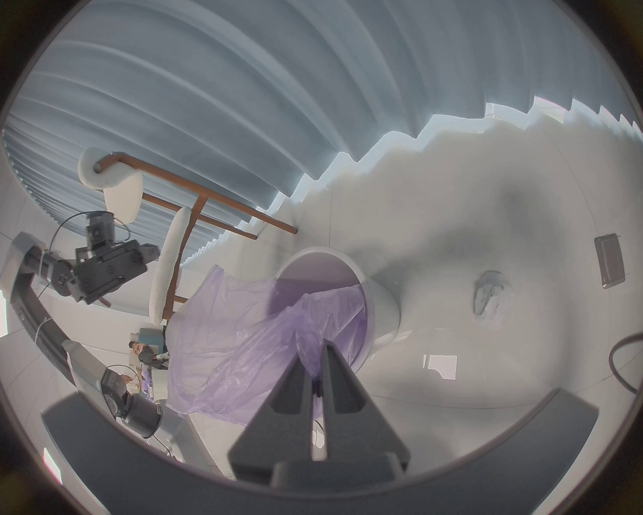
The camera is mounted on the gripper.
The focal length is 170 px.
[INFO] point (348, 234) distance to camera: 559 millimeters
[INFO] point (207, 122) depth estimate: 434 millimeters
[INFO] point (435, 364) distance from viewpoint: 299 millimeters
[INFO] nearer of point (452, 275) and point (389, 258): point (452, 275)
